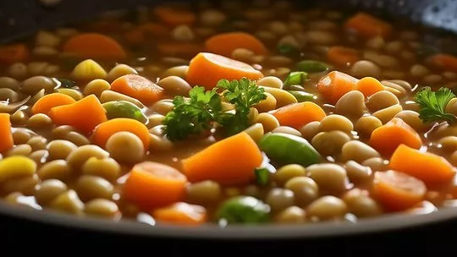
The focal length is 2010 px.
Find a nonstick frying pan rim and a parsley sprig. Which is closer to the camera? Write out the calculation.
Nonstick frying pan rim: pixel (239, 231), depth: about 56.6 cm
Parsley sprig: pixel (211, 109), depth: about 69.6 cm
Compare the depths: 56.6 < 69.6
Answer: nonstick frying pan rim
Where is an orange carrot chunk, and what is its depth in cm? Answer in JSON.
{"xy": [225, 161], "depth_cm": 66.7}
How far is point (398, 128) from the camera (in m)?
0.699
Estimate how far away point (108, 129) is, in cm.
69.5
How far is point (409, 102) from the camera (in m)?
0.740
